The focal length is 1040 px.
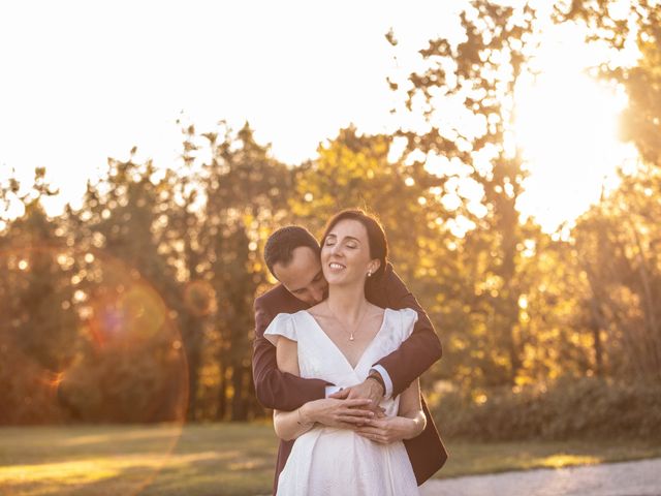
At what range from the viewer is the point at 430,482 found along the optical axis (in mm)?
12531

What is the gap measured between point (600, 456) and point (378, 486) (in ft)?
38.7

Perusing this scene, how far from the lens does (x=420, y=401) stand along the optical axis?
431 cm

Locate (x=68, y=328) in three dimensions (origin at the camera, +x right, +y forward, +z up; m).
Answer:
(-11.09, 43.91, -3.39)

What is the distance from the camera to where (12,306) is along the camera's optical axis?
144 ft

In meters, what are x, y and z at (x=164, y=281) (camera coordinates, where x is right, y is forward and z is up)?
(-7.06, 44.19, -1.43)

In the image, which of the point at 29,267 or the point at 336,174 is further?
the point at 29,267

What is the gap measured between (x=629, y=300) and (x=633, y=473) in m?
6.72

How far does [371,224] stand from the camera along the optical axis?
4.17m

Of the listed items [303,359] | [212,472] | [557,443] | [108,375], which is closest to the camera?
[303,359]

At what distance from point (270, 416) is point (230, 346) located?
13.6ft

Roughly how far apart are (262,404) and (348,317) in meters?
0.50

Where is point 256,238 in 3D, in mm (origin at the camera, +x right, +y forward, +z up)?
(-3187, 44750, 423)

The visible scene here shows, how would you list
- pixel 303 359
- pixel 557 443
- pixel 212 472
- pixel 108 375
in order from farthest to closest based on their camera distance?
pixel 108 375 → pixel 557 443 → pixel 212 472 → pixel 303 359

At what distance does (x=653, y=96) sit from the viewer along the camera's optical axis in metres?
14.4

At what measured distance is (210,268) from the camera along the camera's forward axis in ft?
147

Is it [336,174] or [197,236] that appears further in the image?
[197,236]

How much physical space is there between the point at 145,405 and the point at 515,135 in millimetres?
27207

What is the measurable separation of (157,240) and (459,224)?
28335mm

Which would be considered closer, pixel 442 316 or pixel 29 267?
pixel 442 316

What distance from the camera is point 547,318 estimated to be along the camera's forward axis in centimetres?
2552

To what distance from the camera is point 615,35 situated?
11281 mm

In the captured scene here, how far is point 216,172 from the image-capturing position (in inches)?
1745
